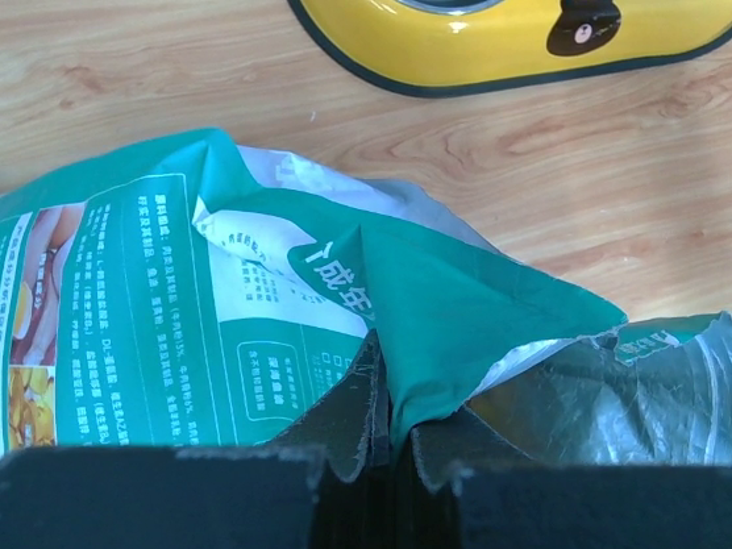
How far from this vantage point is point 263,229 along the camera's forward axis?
0.187 metres

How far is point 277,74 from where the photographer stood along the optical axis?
385 mm

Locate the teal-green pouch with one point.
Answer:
[158, 311]

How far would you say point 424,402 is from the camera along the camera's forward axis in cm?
9.3

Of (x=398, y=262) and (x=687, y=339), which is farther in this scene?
(x=687, y=339)

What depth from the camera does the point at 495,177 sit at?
406mm

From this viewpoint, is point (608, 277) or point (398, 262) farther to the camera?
point (608, 277)

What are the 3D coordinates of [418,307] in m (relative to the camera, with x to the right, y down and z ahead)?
(0.011, 0.007, 0.120)

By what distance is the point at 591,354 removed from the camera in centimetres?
14.8

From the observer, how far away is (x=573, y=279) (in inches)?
16.40

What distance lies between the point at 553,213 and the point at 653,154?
9.2 cm

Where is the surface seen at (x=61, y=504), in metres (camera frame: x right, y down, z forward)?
(-0.017, 0.013, 0.033)

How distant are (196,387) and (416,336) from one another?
108mm

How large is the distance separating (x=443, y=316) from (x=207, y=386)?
104mm

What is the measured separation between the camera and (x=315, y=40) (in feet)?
1.260

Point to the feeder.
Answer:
(461, 66)

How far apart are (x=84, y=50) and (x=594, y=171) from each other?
35.8 centimetres

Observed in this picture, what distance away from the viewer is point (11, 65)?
0.367 m

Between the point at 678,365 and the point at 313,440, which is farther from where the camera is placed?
the point at 678,365
